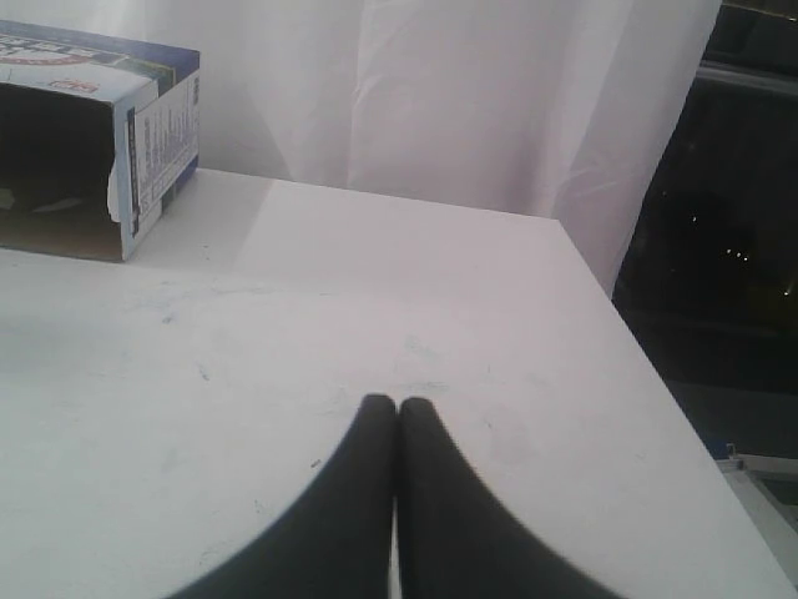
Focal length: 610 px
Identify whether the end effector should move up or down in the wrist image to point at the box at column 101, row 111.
up
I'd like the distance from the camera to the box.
approx. 44.8 centimetres
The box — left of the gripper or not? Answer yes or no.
yes
